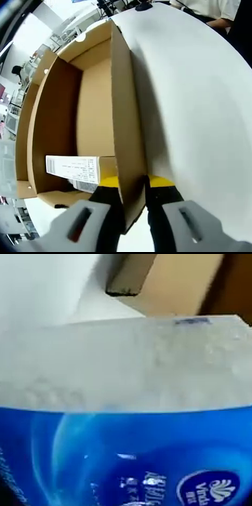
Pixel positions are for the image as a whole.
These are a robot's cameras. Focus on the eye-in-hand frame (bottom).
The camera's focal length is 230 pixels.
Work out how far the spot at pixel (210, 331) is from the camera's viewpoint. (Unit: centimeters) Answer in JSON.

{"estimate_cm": 8}

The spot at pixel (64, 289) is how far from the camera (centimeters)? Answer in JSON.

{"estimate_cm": 24}

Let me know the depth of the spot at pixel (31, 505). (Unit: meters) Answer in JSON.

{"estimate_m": 0.07}

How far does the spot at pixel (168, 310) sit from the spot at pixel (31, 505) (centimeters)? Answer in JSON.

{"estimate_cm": 28}

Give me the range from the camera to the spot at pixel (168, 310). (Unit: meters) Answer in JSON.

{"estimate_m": 0.29}

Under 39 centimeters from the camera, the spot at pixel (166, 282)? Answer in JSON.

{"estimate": true}

